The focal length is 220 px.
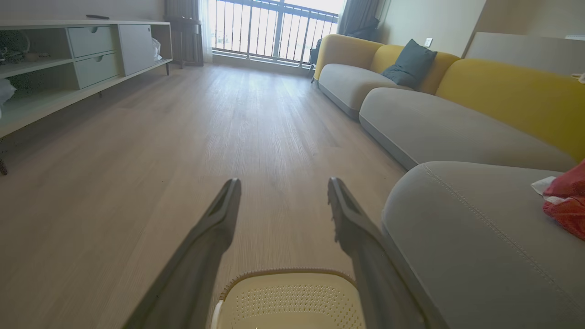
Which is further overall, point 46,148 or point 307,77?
point 307,77

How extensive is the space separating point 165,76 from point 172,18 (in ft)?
2.376

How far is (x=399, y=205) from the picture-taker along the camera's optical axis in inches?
25.44

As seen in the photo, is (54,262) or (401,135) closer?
(54,262)

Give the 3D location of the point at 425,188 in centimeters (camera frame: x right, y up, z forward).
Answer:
(34.6, -8.2, 56.9)

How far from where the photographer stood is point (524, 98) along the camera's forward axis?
104.4 cm

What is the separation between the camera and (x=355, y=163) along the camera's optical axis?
122.9 centimetres

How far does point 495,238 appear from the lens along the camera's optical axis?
400mm

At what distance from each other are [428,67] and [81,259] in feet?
6.802

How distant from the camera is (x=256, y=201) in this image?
851mm

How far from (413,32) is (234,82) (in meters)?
1.901

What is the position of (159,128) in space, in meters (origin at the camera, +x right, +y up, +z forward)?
(-0.717, 0.159, 1.216)

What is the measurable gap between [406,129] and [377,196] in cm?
43.5

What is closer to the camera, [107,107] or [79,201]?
[79,201]

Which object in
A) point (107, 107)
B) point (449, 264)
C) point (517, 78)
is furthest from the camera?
point (107, 107)

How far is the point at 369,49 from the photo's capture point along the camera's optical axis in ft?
7.728

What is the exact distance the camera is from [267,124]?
1494 millimetres

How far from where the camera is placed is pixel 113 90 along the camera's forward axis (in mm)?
1589

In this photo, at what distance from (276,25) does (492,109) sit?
8.893 feet

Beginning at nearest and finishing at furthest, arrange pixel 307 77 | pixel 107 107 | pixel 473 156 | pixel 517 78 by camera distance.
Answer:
pixel 473 156 < pixel 517 78 < pixel 107 107 < pixel 307 77

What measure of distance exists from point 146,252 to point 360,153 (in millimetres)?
1132

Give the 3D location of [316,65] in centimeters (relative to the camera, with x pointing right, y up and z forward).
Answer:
(30.5, 111.5, 271.6)

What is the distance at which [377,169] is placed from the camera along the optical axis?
3.955 ft
